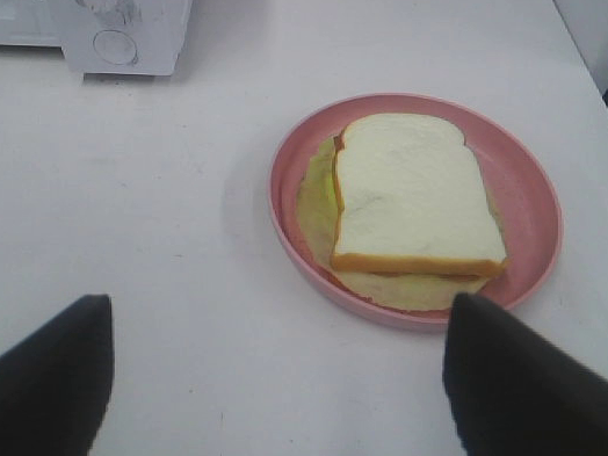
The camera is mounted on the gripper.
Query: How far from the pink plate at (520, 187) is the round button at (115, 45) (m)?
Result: 0.349
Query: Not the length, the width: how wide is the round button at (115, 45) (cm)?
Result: 3.5
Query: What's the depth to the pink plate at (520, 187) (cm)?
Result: 45.2
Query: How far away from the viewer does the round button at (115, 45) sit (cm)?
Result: 49.3
